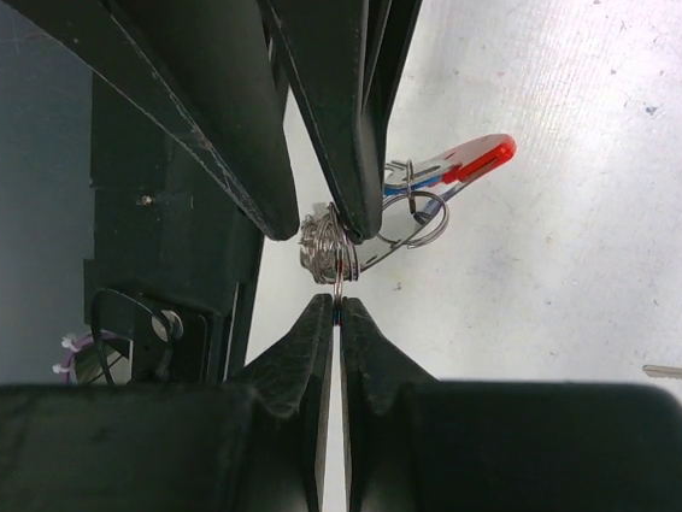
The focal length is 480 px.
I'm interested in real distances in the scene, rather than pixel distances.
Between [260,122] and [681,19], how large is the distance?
0.871 feet

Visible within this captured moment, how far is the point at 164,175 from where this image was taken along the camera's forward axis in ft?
1.20

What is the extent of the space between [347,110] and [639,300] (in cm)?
29.2

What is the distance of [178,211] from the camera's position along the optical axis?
37.3 centimetres

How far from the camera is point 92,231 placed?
40.3 cm

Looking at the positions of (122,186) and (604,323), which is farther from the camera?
(122,186)

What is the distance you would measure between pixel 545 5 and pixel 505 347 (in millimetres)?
220

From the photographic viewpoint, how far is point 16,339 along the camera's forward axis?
1.536 feet

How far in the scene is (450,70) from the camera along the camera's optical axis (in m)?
0.29

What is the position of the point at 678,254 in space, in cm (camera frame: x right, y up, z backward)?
(20.8, 0.1, -28.7)

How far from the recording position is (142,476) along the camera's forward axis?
0.098 feet

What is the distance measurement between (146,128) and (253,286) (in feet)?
0.48

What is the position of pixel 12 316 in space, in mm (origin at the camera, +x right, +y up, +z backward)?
(-319, -58, -461)

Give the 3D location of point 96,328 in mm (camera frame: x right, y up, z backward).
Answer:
(-220, -65, -429)

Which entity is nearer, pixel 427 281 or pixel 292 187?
pixel 292 187

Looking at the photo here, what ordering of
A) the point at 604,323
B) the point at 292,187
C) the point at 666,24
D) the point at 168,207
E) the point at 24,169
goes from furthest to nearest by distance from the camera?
the point at 24,169 > the point at 168,207 > the point at 604,323 > the point at 666,24 > the point at 292,187

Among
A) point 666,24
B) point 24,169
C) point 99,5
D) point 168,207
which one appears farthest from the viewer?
point 24,169

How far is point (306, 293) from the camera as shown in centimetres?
36.5

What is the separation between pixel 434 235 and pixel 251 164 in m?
0.22

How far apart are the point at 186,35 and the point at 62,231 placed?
0.39m

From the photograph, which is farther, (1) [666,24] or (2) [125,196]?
(2) [125,196]

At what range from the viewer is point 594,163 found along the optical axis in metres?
0.28

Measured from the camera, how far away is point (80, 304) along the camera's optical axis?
0.43 meters
